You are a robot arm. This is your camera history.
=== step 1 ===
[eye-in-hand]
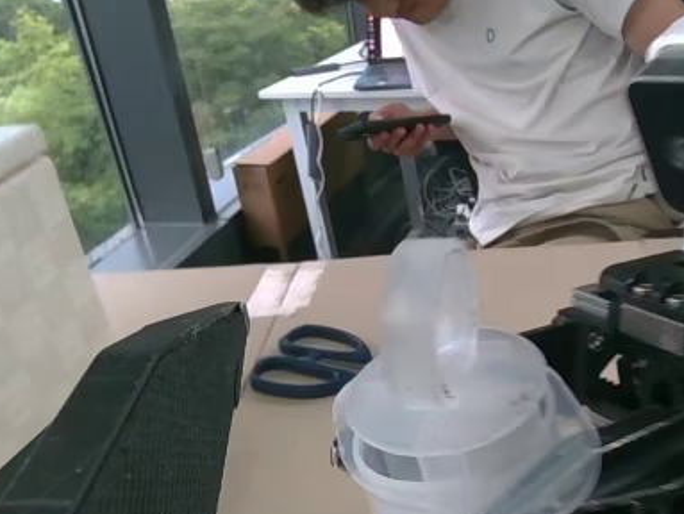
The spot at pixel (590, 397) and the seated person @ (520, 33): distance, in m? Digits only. 0.882
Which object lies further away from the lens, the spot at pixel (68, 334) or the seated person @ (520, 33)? seated person @ (520, 33)
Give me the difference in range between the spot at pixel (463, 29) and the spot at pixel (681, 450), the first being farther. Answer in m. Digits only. 0.874
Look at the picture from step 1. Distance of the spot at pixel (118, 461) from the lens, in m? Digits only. 0.065
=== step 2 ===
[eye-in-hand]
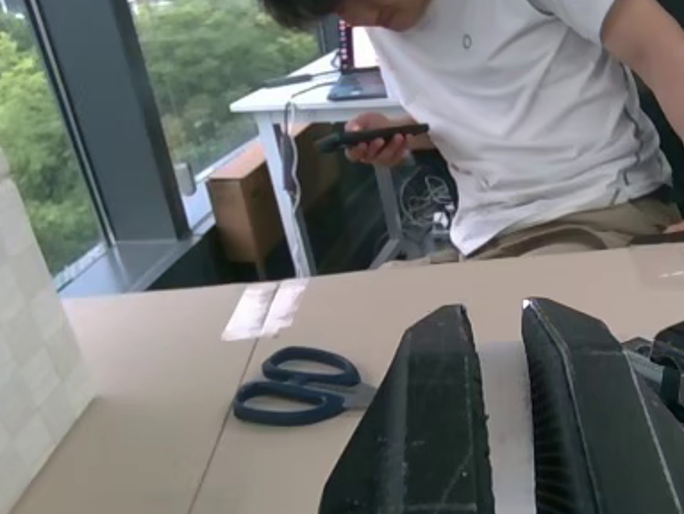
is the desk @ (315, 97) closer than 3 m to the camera yes
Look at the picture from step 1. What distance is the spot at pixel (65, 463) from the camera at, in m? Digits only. 0.064
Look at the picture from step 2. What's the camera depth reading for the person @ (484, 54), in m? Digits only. 0.962
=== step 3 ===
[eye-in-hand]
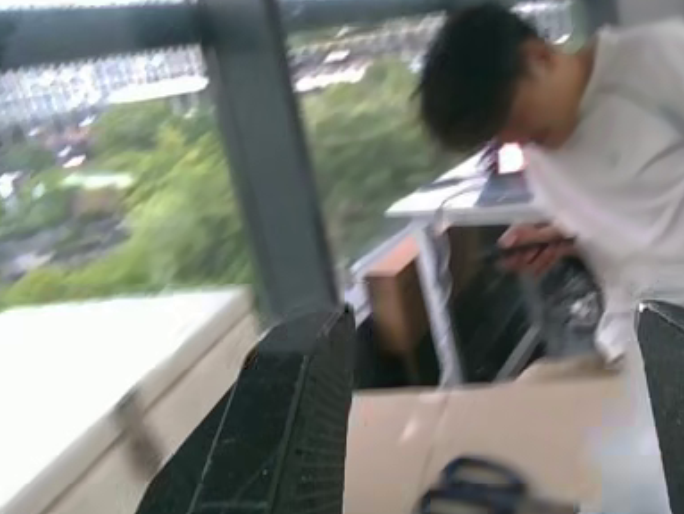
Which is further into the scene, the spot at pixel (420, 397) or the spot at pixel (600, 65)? spot at pixel (600, 65)
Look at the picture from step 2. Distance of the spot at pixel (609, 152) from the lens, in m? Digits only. 0.927
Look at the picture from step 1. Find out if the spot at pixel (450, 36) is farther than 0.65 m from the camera yes
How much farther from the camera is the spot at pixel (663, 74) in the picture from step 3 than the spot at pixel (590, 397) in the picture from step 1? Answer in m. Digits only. 0.773
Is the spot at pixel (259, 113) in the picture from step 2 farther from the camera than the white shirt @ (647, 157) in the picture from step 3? yes
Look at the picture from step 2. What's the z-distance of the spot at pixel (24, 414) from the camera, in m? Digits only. 0.443
